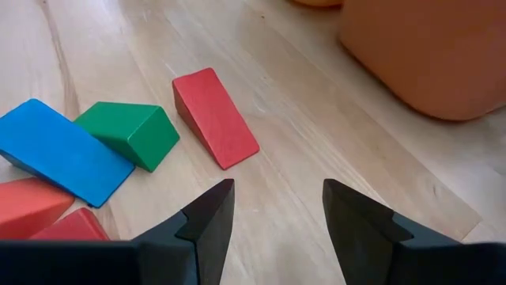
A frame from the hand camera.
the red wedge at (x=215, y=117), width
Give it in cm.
3.2

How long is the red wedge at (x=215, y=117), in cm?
6.5

